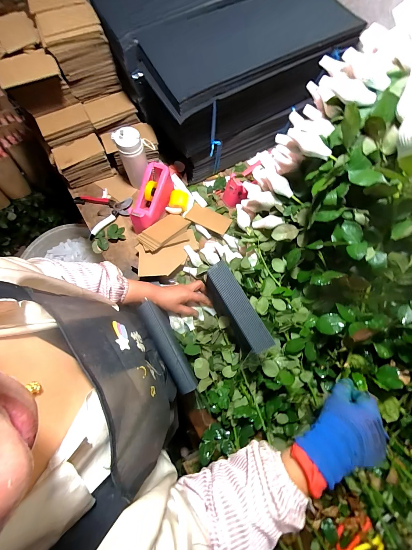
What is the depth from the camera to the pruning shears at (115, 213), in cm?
76.3
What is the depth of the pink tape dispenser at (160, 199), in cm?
72.4
